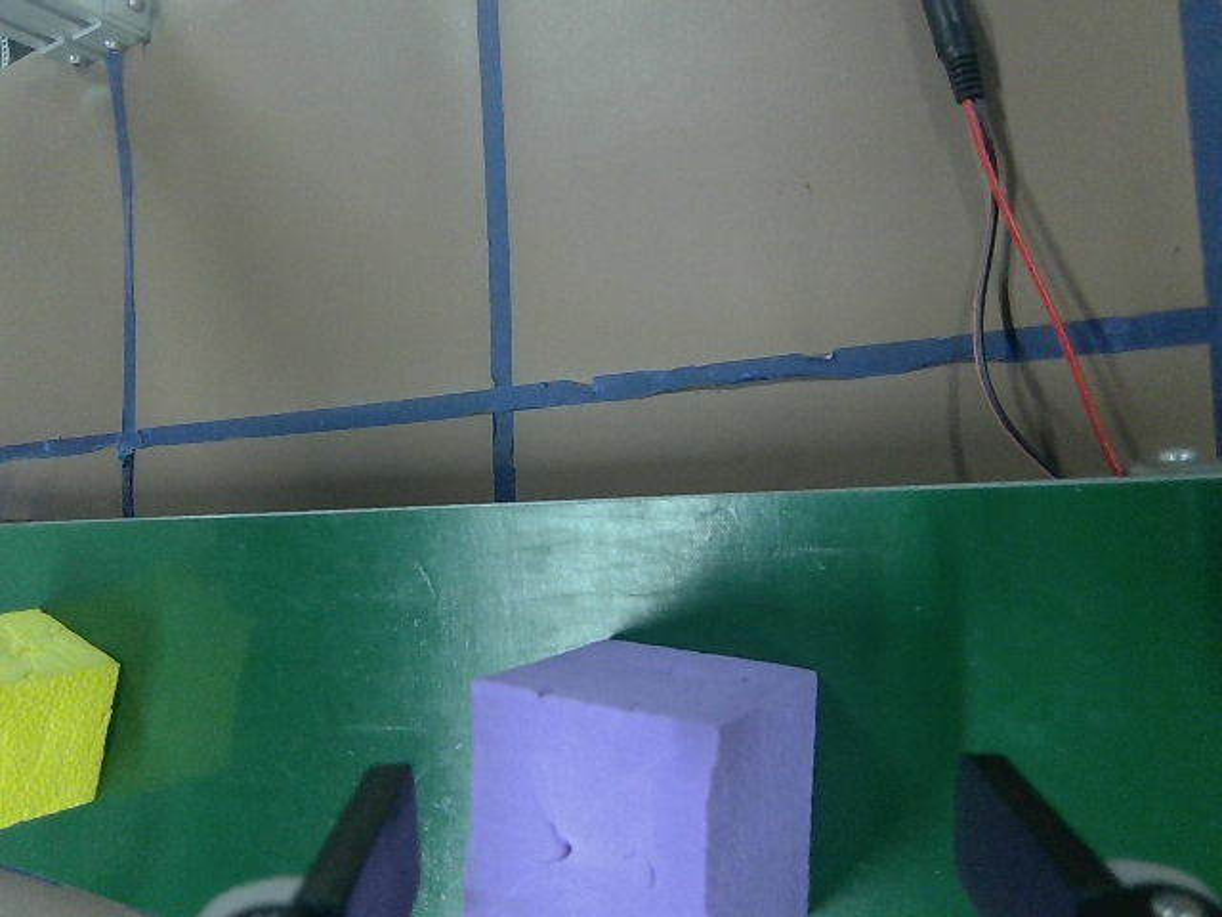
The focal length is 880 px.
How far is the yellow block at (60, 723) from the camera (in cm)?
34.0
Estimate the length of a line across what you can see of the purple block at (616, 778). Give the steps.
True span: about 7.8 cm
Edge pixels: (470, 778), (812, 778)
Span in the image = 812 - 470 = 342 px
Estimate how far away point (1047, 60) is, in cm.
24.7
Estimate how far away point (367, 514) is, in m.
0.282
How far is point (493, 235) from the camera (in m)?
0.344
